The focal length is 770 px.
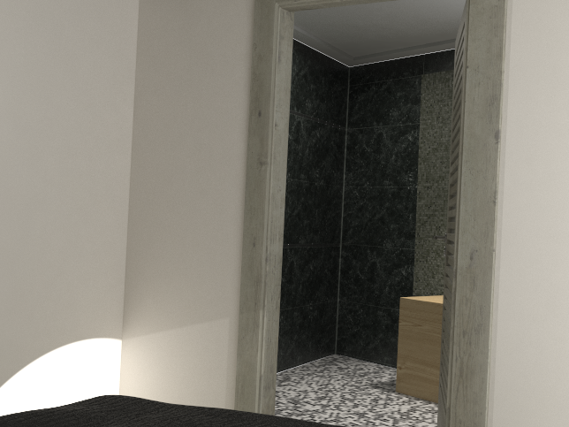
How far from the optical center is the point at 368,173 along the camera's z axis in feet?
23.8

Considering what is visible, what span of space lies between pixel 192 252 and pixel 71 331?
767mm

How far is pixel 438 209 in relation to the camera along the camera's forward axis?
6468mm

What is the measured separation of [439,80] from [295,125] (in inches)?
50.8

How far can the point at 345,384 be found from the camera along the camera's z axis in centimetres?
616

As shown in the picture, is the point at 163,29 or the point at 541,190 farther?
the point at 163,29

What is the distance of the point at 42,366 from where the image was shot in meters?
4.38

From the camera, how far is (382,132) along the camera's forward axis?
712cm

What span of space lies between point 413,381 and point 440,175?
1.79m

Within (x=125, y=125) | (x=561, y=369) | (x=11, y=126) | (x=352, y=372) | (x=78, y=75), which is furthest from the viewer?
(x=352, y=372)

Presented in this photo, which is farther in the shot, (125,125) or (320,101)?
(320,101)

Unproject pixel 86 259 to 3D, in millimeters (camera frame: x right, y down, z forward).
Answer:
(-1086, 259, 4625)

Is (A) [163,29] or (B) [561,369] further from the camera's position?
(A) [163,29]

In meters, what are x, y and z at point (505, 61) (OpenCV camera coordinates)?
(1.00, -0.69, 3.39)

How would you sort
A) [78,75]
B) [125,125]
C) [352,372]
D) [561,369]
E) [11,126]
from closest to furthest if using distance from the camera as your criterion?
[561,369] → [11,126] → [78,75] → [125,125] → [352,372]

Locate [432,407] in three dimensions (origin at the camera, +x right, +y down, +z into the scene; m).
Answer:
(1.04, 1.38, 5.38)

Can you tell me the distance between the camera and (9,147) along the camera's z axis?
415 cm

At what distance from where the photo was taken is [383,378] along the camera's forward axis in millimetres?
6385

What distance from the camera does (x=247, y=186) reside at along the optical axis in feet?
14.1

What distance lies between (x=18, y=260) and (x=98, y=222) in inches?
22.7

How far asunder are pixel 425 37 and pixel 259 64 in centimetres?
241

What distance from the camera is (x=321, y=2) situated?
13.3 ft

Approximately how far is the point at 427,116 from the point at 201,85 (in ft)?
8.75
